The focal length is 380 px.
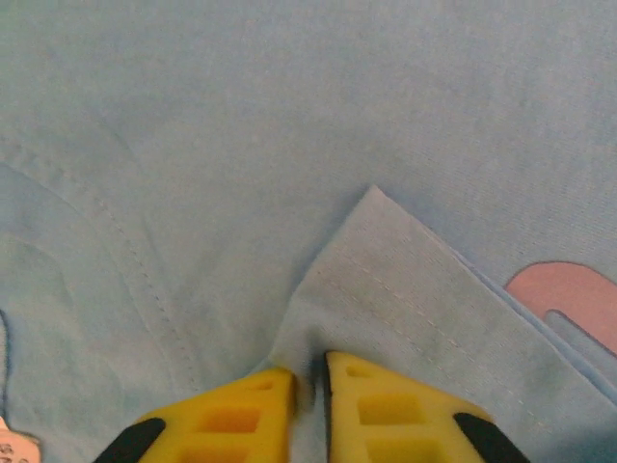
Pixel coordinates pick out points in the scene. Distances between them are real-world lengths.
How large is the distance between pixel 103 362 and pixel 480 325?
0.100m

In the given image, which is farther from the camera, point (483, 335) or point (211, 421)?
point (483, 335)

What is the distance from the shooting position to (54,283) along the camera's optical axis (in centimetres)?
10.1

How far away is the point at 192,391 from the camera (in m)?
0.103

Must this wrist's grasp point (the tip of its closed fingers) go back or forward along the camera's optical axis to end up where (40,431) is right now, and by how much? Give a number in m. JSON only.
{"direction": "forward", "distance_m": 0.017}

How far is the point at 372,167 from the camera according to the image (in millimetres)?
88

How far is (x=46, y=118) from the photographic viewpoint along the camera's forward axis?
93 mm

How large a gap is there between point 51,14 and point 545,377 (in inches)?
5.79

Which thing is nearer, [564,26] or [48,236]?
[564,26]

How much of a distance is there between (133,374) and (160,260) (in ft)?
0.113

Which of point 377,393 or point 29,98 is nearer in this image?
point 377,393

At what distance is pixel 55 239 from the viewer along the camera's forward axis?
99mm

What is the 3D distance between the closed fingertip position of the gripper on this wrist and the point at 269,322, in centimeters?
1.6

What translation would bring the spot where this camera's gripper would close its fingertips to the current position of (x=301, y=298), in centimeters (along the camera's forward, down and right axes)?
(0.0, -1.8, -0.2)

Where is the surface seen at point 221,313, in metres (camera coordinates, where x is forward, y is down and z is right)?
(0.098, 0.021, -0.021)

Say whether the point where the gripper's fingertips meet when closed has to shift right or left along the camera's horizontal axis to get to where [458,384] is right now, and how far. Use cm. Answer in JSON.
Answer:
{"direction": "right", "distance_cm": 3.8}

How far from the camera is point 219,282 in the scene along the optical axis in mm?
97

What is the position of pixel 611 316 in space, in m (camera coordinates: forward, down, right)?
(0.089, 0.020, 0.073)

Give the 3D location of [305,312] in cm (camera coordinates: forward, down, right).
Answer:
(9.3, 2.0, 0.0)

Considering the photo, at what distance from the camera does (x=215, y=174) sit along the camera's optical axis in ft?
0.300

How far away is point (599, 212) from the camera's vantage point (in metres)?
0.085

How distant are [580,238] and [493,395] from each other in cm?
4.4

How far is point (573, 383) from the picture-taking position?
92 mm
